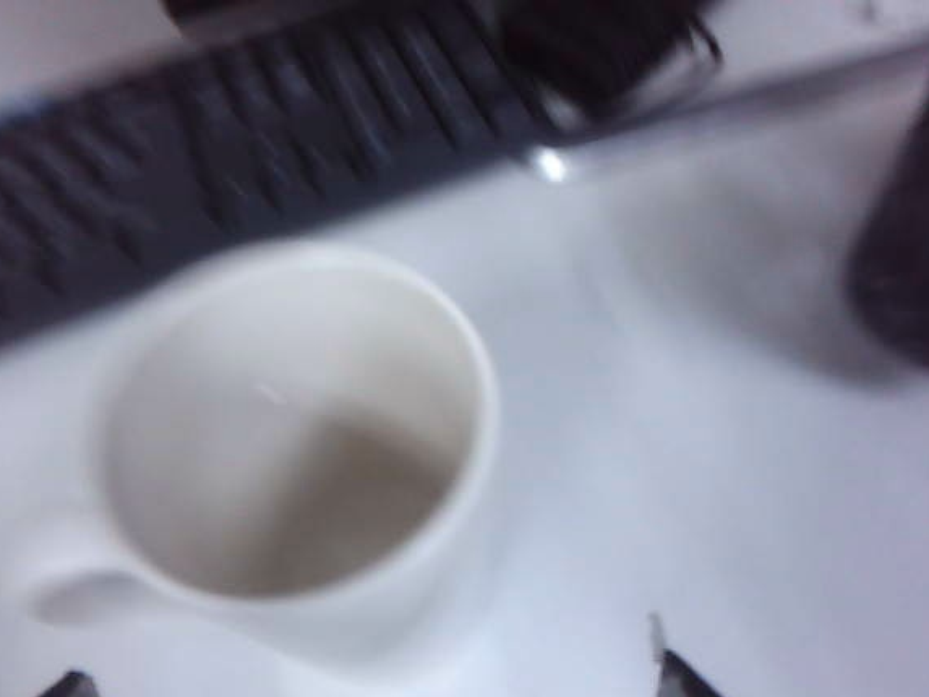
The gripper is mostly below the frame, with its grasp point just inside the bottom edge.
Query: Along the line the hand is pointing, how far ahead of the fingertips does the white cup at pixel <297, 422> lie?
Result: It's 0.120 metres.
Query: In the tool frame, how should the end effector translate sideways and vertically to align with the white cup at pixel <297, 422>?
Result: Shift 0.035 metres left and 0.034 metres down.
